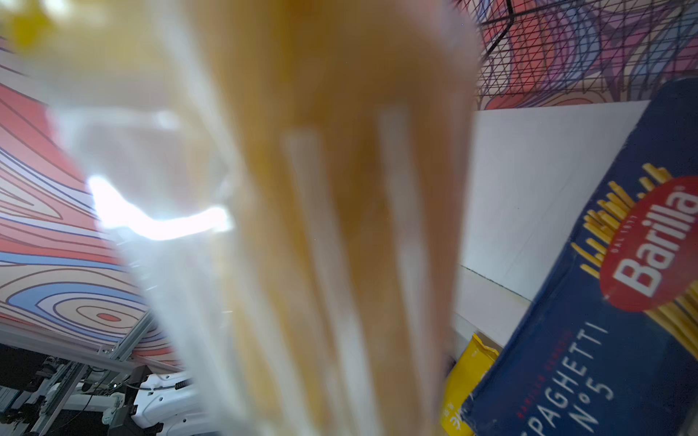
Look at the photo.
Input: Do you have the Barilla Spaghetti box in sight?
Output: yes
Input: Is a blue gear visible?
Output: no
